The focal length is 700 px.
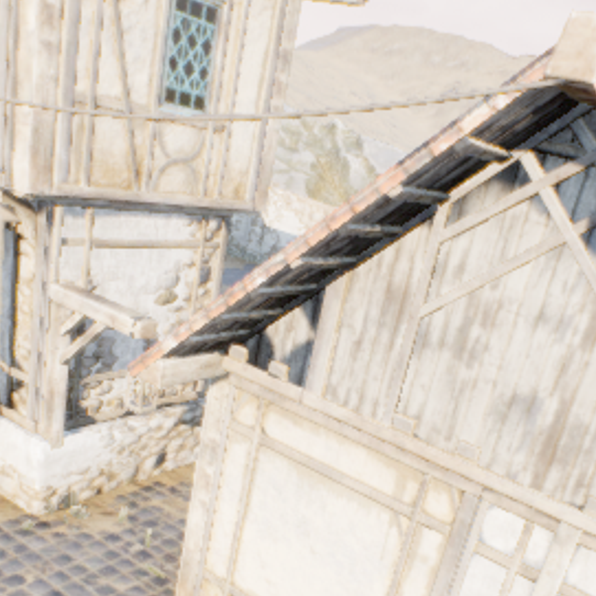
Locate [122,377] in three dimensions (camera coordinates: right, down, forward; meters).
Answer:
(-2.42, 1.17, 9.84)

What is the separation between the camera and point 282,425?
6540 millimetres

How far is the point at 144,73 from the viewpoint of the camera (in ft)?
28.7

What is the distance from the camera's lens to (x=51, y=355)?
867 cm

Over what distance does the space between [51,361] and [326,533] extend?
4244 mm

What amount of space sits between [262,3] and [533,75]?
6563 mm

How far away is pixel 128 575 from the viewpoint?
8.00 metres

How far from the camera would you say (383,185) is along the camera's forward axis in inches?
187

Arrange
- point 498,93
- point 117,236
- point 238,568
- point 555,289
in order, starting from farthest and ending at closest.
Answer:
point 117,236 > point 238,568 > point 555,289 > point 498,93

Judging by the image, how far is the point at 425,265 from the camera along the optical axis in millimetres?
5484

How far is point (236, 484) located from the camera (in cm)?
692

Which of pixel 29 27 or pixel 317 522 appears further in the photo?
pixel 29 27

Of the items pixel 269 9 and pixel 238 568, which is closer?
pixel 238 568

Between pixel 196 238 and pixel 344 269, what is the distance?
4879 millimetres

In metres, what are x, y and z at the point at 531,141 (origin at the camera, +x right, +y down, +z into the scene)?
(1.60, -1.01, 5.00)

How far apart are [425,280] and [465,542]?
215 cm

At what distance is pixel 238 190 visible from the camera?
10.6 m

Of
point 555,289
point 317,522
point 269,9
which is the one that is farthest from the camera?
point 269,9

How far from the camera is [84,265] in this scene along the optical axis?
890cm

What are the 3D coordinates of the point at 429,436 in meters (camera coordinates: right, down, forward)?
(1.08, 1.14, 5.54)

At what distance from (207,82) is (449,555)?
6.65 metres

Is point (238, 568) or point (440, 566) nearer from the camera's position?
point (440, 566)

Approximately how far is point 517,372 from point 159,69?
5.81m
